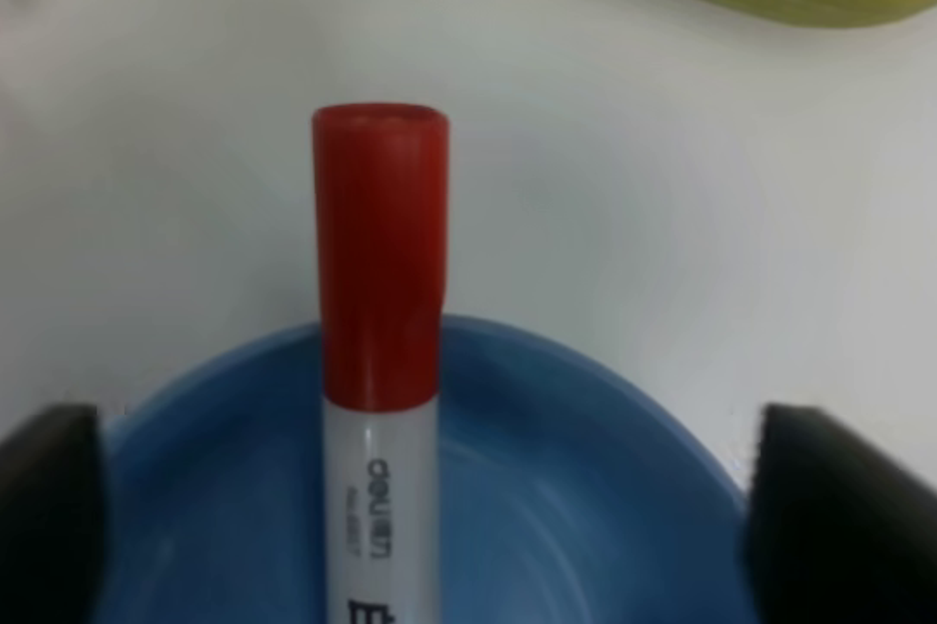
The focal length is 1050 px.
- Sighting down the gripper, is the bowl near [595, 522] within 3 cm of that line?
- no
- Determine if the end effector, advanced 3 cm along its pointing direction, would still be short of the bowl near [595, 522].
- yes
